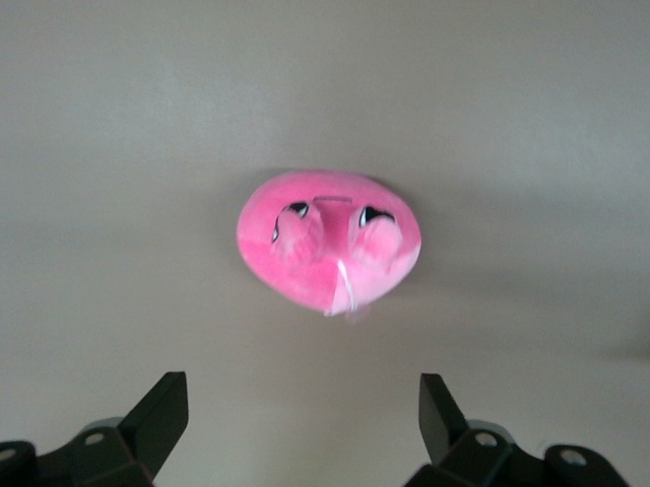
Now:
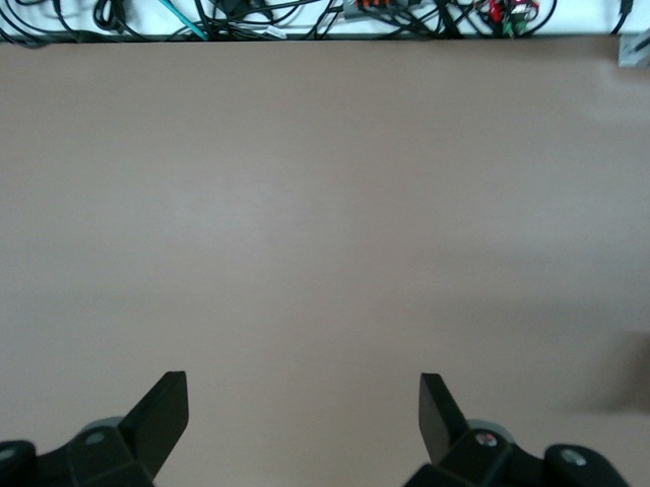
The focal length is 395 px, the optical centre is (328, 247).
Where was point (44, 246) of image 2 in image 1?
out of view
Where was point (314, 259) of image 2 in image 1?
[346, 161]
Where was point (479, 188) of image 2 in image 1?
[569, 85]
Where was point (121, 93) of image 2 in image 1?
out of view
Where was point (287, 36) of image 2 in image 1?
out of view
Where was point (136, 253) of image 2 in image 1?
[109, 136]
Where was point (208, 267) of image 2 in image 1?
[207, 162]
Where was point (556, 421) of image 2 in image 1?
[598, 366]
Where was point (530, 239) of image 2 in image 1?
[617, 158]
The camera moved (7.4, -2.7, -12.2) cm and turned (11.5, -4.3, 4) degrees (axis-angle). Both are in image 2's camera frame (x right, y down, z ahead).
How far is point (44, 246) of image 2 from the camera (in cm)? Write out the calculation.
In image 1: out of view, so can't triangulate
Estimated depth ≈ 63.6 cm
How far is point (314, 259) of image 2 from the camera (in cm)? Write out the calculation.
In image 1: (346, 161)
Lens distortion: small
With the camera's turn undone = (346, 161) rotated by (-11.5, 4.3, -4) degrees = (372, 239)
Disparity in x = 372 - 314 = 58 px
Pixels from centre = 372 - 328 = 44 px
Depth = (focal length · move right - pixels from centre · move ahead) / disparity = (395 · 7.4 - 44 · (-12.2)) / 58 = (2923 - (-536.8)) / 58 = 3459.8 / 58 = 59.7 cm
